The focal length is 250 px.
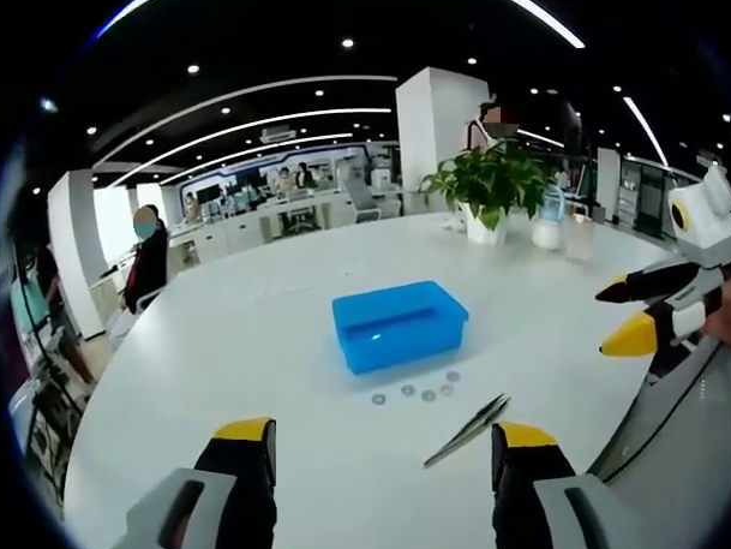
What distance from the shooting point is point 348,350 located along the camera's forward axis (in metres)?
0.282

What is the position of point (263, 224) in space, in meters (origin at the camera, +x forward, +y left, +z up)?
(2.691, 1.167, 0.590)

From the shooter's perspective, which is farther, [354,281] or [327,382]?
[354,281]

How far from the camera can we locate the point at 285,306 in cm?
50.9

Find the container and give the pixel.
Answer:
[399,324]

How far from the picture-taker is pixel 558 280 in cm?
46.7

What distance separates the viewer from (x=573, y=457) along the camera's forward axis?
13.4cm

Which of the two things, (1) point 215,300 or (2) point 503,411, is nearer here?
(2) point 503,411

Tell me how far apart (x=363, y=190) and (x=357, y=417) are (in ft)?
9.134

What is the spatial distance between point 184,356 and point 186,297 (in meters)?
0.342

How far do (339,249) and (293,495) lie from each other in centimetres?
73.1

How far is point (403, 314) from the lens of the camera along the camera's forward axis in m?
0.403

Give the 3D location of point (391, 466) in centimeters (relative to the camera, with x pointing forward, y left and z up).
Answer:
(18.5, -2.2, -17.8)

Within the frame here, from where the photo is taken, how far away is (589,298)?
377 mm

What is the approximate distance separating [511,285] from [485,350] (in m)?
0.237

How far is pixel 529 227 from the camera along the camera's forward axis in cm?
91.2

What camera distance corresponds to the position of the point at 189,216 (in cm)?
383.6

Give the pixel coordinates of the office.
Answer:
(145,258)

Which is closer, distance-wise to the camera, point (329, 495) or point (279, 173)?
point (329, 495)
